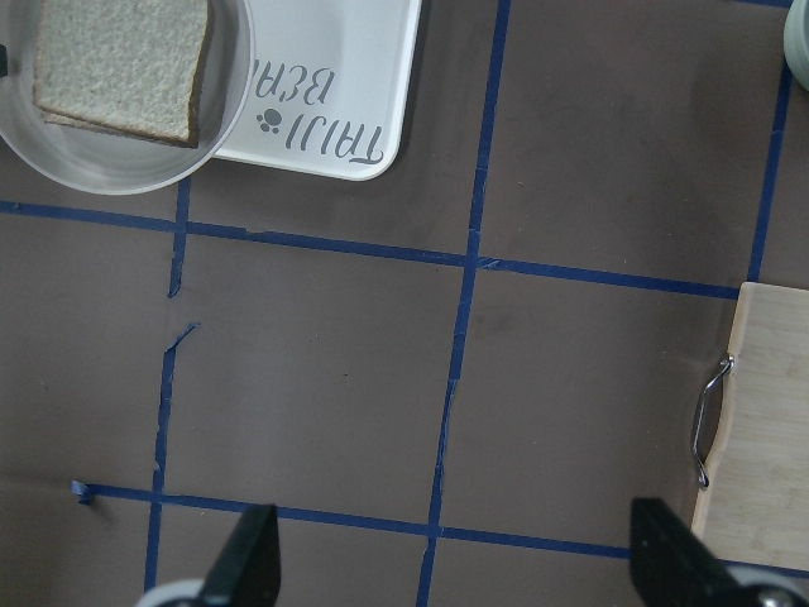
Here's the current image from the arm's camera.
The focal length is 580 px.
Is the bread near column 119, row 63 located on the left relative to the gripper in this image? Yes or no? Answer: yes
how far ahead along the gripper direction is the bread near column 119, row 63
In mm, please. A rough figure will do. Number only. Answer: 240
